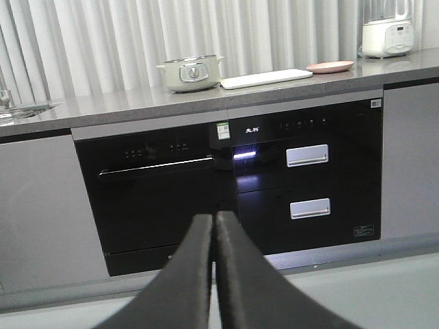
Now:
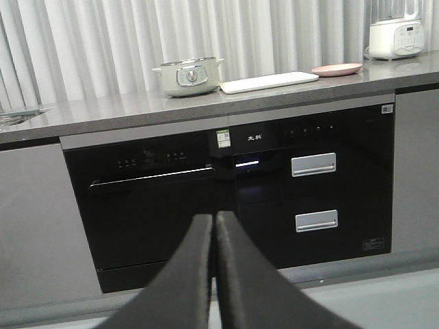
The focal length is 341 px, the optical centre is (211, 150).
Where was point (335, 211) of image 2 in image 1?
[328, 199]
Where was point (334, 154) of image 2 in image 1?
[326, 146]
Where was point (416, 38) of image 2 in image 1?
[406, 37]
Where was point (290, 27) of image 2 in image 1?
[287, 27]
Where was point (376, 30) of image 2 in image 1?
[368, 30]
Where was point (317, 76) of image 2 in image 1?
[311, 73]
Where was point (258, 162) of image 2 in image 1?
[255, 153]
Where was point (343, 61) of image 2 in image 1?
[338, 59]
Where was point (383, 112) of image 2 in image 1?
[371, 106]
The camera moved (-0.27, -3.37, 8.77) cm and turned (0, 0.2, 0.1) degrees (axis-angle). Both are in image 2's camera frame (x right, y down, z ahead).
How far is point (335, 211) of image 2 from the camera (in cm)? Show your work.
Match in image 1: (328, 199)
Lens distortion: small
Without the rotation = (328, 199) rotated by (0, -0.2, -0.1) degrees = (327, 199)
Parallax in y = 199 - 211 = -12 px
Pixels from centre = 199 - 150 = 49 px
Depth = (focal length * move down - pixels from centre * move ahead) / parallax = (341 * (-3.37) - 49 * 8.77) / (-12) = (-1149.17 - 429.73) / (-12) = -1578.9 / (-12) = 131.6 cm
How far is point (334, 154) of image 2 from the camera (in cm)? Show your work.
Match in image 1: (326, 146)
Lens distortion: small
Without the rotation = (326, 146) rotated by (0, -0.2, -0.1) degrees = (325, 146)
Parallax in x = 325 - 334 = -9 px, too small to triangulate
Estimated depth ≈ 124.2 cm
